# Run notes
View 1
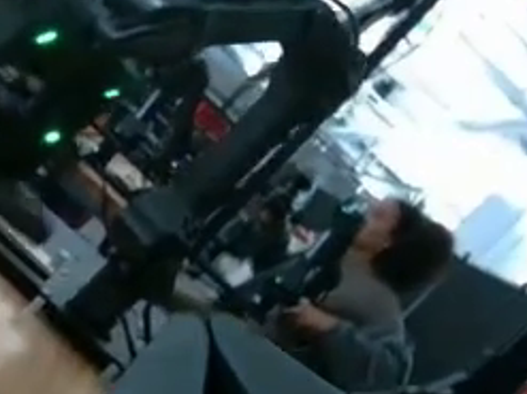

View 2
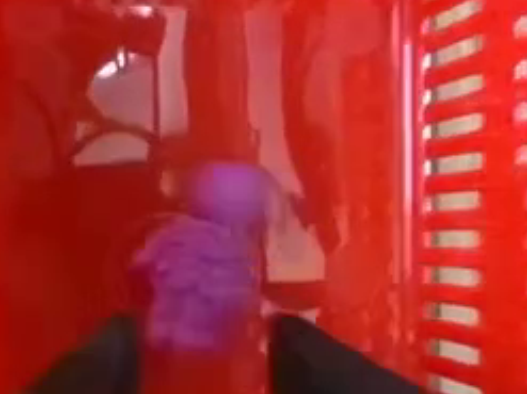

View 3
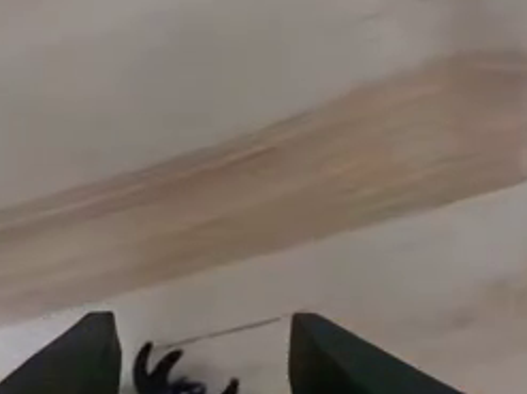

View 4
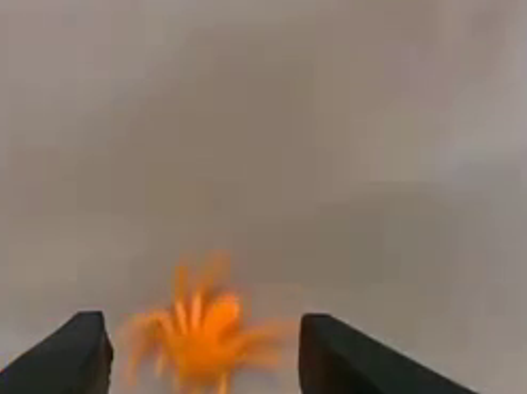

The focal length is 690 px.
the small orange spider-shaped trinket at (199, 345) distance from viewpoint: 0.132m
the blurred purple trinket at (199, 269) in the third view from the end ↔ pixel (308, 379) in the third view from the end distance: 0.051m
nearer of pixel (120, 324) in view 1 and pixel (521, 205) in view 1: pixel (120, 324) in view 1
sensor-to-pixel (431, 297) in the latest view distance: 0.135m
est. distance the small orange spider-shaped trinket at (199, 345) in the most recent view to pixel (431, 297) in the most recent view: 0.044m
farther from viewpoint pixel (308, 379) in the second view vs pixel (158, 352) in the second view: pixel (158, 352) in the second view
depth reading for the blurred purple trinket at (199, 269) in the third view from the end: 0.133m
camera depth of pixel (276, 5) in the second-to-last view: 0.105m
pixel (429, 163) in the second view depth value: 0.147m
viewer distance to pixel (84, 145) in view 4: 0.123m
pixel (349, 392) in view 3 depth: 0.084m
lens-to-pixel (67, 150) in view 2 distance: 0.130m
